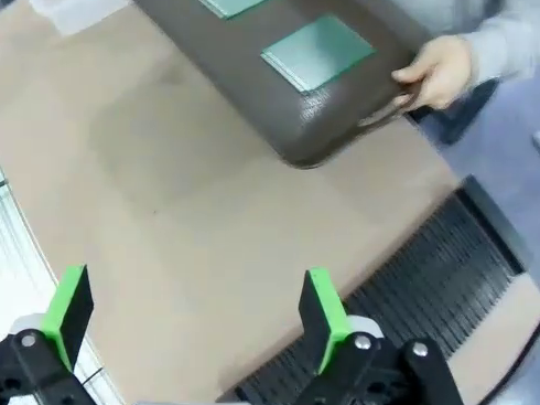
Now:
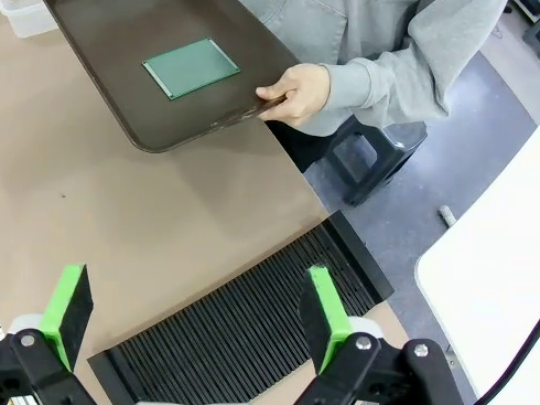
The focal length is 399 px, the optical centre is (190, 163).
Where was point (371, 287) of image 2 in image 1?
[511, 257]
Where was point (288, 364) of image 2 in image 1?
hidden
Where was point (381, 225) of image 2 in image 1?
[482, 164]
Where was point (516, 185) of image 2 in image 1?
out of view
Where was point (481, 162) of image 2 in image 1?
out of view
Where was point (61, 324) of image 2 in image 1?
on the gripper
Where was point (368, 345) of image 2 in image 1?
on the gripper
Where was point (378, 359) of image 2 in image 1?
on the gripper
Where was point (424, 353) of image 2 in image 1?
on the gripper
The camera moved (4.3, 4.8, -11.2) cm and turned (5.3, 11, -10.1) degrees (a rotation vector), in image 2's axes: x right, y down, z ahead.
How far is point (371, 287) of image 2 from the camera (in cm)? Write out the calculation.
Same point in image 1: (511, 257)
Lens distortion: too large to triangulate
Estimated depth ≈ 61.7 cm
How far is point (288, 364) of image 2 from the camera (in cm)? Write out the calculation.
Same point in image 1: hidden, so can't triangulate
Estimated depth ≈ 55.8 cm
